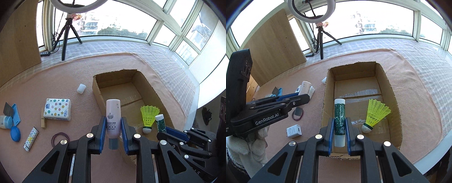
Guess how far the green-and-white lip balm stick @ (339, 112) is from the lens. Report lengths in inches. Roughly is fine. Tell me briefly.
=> Roughly 5 inches from the viewpoint.
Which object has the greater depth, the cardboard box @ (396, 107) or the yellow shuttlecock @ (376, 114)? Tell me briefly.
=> The yellow shuttlecock, by depth.
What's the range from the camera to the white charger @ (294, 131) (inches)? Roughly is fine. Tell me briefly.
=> The white charger @ (294, 131) sits about 9 inches away.
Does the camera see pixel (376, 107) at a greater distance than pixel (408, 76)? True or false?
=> False
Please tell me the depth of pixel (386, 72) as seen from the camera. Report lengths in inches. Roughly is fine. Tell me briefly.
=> Its depth is about 11 inches.
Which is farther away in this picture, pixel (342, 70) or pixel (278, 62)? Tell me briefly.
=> The farther one is pixel (278, 62).
